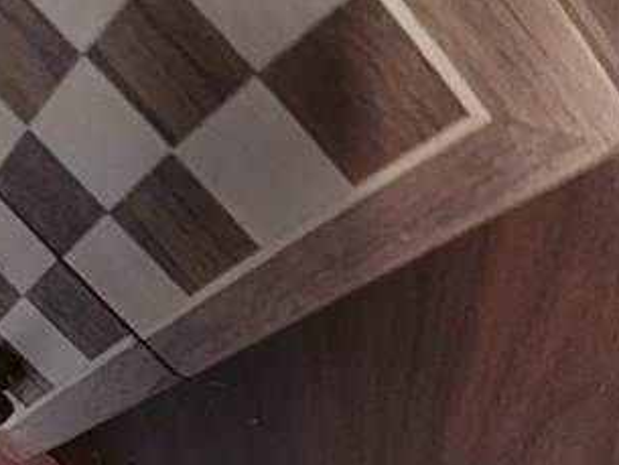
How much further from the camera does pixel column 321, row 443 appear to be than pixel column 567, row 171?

0.110m

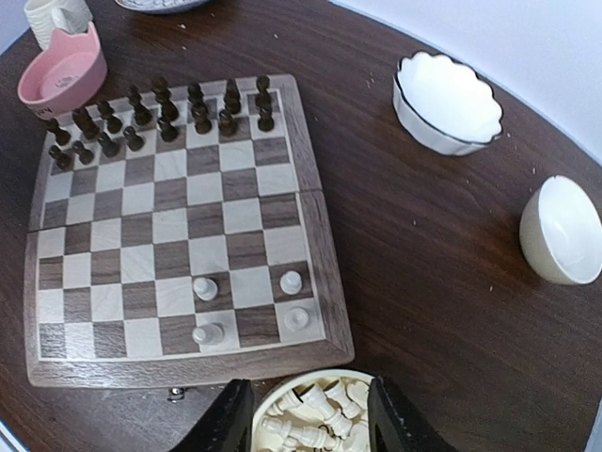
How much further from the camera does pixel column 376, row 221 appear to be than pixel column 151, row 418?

0.084m

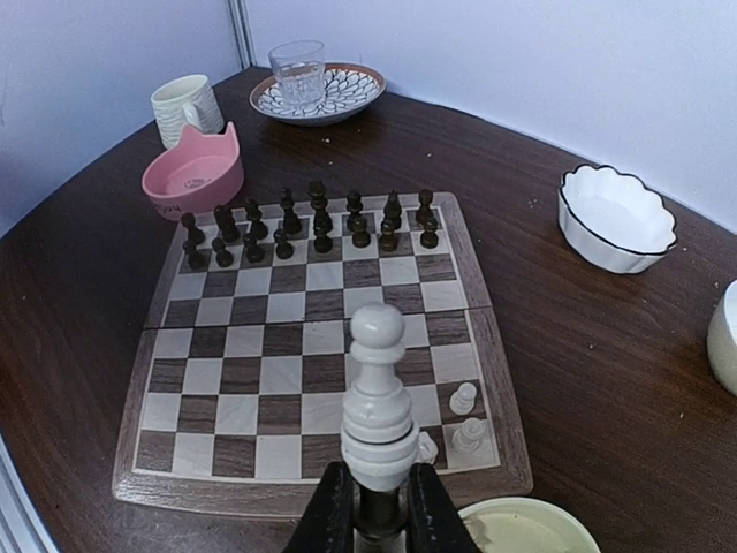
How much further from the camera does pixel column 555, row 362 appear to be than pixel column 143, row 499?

0.087m

